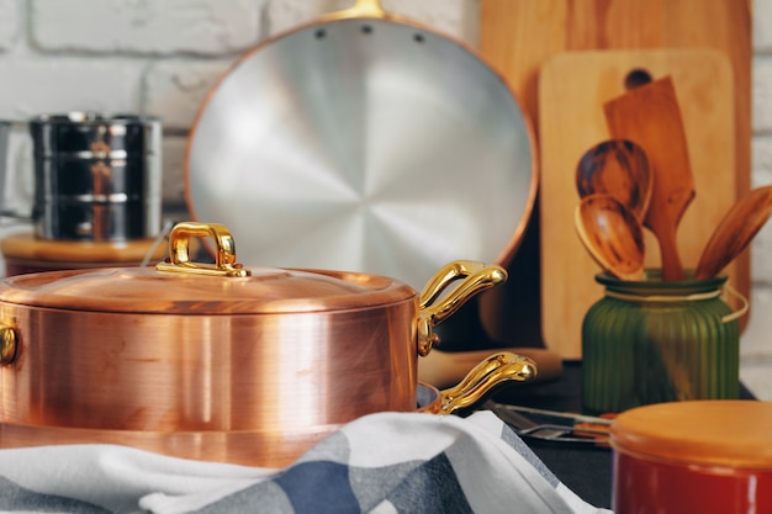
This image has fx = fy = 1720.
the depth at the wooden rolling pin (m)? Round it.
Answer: 1.4
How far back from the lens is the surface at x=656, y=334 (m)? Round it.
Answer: 1.3
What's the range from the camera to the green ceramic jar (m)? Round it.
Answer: 1.3
